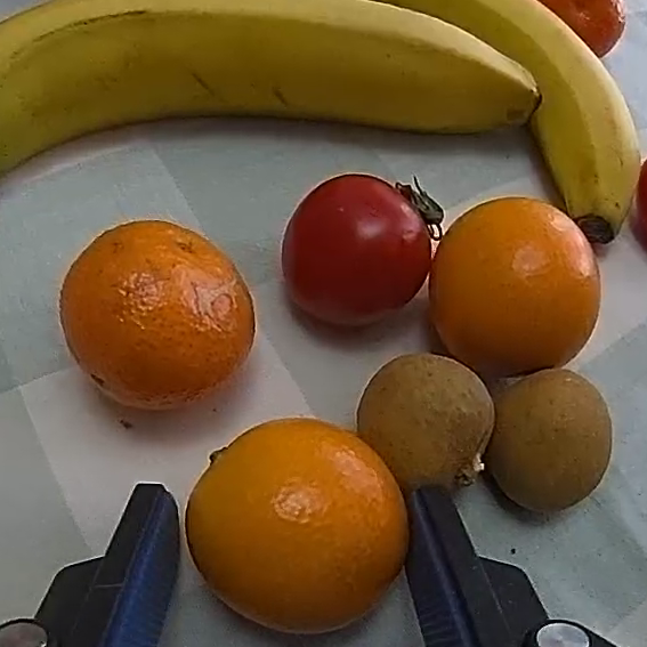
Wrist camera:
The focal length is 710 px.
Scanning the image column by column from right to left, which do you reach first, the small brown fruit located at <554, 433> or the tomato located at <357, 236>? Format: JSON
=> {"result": "the small brown fruit"}
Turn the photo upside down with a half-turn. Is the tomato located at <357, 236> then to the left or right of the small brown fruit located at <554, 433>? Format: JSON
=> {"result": "right"}
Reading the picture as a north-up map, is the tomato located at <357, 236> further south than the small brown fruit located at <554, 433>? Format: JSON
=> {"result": "no"}
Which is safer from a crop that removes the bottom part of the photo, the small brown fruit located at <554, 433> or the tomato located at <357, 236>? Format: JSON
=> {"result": "the tomato"}
